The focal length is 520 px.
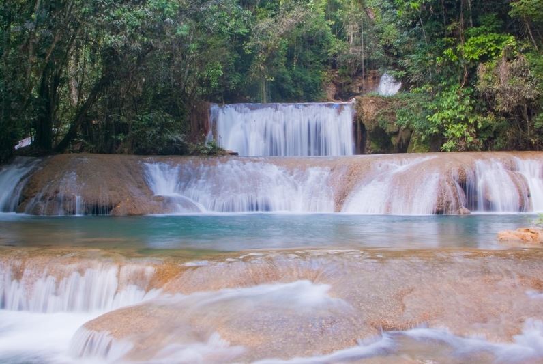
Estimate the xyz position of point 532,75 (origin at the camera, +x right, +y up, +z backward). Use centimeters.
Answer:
(751, 306, -1502)

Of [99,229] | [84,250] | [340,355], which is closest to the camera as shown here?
[340,355]

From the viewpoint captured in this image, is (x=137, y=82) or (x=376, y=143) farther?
(x=376, y=143)

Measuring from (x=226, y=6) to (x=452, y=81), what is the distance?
7698mm

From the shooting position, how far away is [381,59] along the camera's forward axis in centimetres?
2803

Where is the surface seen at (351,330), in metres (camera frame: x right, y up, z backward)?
(0.71, -1.30, -4.59)

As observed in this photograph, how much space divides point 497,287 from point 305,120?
16552mm

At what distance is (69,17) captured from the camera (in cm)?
1321

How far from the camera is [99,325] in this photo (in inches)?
192

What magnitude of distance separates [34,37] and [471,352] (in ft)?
41.5

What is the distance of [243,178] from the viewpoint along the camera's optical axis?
1465cm

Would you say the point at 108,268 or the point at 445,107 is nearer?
the point at 108,268

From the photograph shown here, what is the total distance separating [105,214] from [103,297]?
739 centimetres

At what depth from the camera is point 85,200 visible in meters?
13.2

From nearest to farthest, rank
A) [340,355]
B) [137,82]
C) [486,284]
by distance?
[340,355]
[486,284]
[137,82]

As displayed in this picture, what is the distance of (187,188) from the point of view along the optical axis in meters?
14.6

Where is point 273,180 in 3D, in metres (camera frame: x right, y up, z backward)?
(0.05, 0.04, -14.61)

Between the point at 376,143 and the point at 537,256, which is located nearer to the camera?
the point at 537,256

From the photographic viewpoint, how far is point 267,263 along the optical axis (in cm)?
590

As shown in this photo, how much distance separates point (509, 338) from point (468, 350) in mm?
437

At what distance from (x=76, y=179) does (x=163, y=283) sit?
28.5 ft

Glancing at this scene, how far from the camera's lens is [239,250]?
699 centimetres

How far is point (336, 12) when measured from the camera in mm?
35812
